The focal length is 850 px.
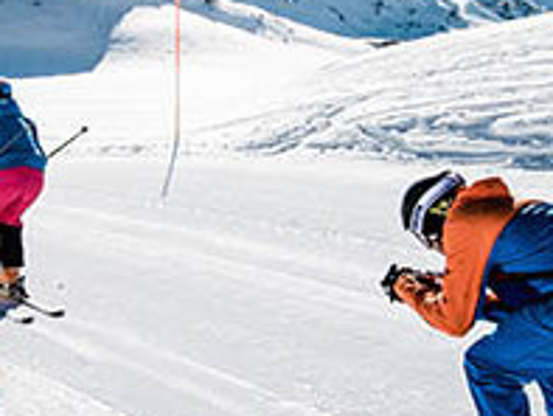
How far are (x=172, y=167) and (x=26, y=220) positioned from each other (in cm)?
318

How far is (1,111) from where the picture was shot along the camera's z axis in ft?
20.8

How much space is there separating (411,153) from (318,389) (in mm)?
6819

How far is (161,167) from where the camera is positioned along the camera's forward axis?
39.6 ft

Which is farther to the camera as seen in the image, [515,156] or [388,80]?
[388,80]

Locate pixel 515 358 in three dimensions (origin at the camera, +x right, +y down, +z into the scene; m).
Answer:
(0.85, 0.55, 3.50)

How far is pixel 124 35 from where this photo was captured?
1930 inches

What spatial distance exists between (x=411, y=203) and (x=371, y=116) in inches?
367

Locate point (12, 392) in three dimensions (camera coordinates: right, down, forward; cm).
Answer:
(-153, 106, 479)

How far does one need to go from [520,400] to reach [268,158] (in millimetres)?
8955

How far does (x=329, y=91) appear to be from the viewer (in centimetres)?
1542

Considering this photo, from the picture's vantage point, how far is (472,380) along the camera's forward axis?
3573 millimetres

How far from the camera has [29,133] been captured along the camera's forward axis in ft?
20.8

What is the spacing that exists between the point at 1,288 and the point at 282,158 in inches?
249

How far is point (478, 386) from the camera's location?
356 cm

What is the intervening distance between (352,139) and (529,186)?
2950 millimetres

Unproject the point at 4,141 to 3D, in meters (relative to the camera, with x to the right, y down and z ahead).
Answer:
(-2.11, -0.50, 6.24)

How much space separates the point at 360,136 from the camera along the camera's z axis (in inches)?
483

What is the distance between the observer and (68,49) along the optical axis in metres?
47.5
